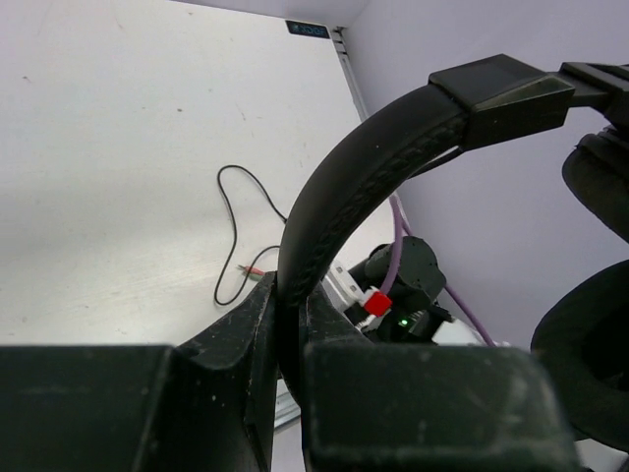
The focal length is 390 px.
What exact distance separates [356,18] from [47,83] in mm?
664

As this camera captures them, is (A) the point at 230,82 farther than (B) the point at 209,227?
Yes

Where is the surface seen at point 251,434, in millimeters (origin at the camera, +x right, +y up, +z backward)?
(-10, -35, -69)

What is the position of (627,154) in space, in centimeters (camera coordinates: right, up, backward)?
(8.6, 2.3, -10.3)

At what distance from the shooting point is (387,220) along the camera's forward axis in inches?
31.42

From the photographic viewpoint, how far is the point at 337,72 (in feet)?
2.78

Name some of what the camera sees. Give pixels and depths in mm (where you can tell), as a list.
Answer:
- cord (235, 228)
- plug (253, 270): 615 mm

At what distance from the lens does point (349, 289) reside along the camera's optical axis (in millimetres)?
324

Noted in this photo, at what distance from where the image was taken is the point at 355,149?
3.78 inches

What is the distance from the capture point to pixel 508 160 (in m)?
0.67

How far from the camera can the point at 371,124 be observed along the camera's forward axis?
97 mm

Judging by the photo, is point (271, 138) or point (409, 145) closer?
point (409, 145)

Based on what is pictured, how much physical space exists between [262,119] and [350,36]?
38.5 cm

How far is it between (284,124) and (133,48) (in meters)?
0.28

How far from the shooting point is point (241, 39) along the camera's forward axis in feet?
2.42

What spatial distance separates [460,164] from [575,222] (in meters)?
0.23

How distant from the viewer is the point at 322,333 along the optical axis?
0.284 ft

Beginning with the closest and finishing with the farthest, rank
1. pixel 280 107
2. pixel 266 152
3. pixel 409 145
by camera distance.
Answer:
pixel 409 145 → pixel 266 152 → pixel 280 107
